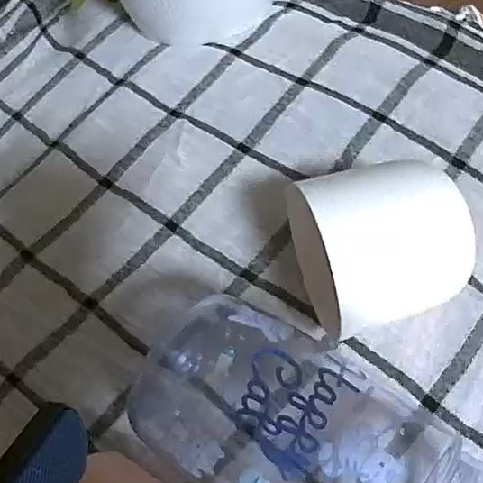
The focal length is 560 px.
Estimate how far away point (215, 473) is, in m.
0.169
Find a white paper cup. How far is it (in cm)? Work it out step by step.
Pixel: (383, 237)
Edges: (363, 166), (407, 316)
Size in the image = sqrt((407 - 363)^2 + (316 - 166)^2) = 156 px
Real size ≈ 6.2 cm
Depth = focal length * real size / size in the image = 560 * 6.2 / 156 = 22.3 cm
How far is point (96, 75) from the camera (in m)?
0.348
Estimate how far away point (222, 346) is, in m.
0.180
